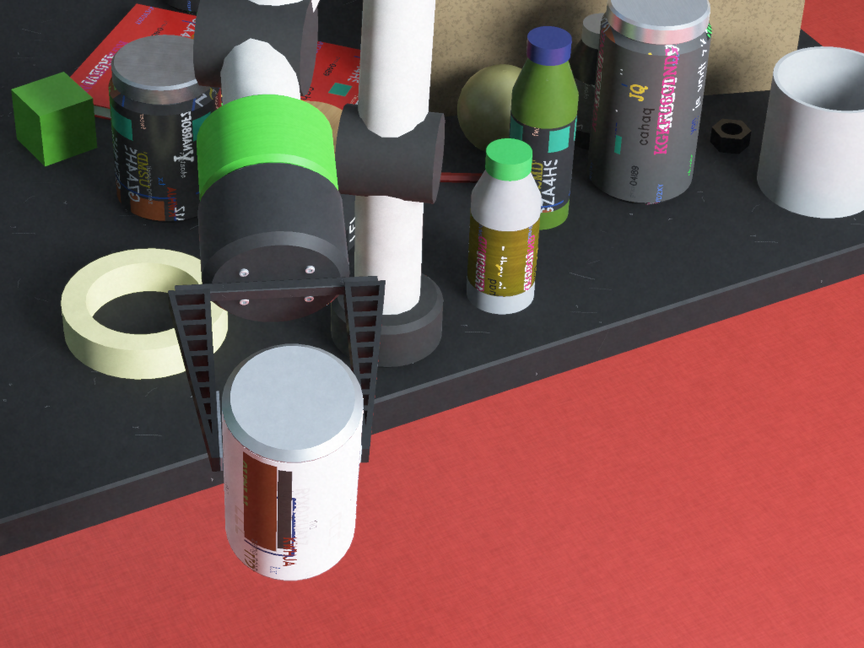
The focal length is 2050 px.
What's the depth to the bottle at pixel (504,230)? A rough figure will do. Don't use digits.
four feet
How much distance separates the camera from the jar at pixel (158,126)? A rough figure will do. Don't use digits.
five feet
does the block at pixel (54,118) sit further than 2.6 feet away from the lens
yes
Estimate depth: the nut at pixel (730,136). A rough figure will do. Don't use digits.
five feet
